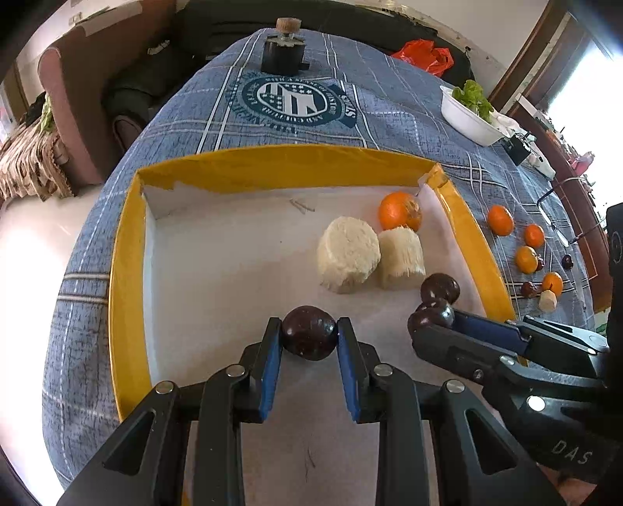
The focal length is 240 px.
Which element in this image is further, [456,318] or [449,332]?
[456,318]

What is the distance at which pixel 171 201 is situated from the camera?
138mm

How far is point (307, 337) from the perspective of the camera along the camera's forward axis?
0.351 ft

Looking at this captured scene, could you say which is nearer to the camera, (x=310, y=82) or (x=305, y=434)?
(x=305, y=434)

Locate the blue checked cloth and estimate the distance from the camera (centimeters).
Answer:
(273, 129), 20.2 centimeters

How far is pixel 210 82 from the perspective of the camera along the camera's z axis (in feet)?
0.704

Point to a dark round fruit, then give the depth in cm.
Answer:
[308, 332], 10.7 cm

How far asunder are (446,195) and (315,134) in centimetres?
13.6

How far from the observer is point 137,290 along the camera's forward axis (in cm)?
10.4

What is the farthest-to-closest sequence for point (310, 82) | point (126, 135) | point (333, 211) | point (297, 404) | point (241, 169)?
point (126, 135), point (310, 82), point (333, 211), point (241, 169), point (297, 404)

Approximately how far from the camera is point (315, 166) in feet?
0.520

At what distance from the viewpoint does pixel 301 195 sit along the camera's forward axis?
170 millimetres

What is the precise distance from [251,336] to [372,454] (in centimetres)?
10.5

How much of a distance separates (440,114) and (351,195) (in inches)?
12.58

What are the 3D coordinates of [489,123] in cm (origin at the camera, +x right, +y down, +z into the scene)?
(33.0, -25.5, 29.2)

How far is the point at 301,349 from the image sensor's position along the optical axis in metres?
0.109

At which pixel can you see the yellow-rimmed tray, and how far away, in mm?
(129, 249), 100 mm

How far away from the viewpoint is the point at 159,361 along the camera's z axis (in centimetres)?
10.2

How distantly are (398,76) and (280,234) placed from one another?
47.4cm

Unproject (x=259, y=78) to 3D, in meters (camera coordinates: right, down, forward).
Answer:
(-0.066, -0.237, 0.238)
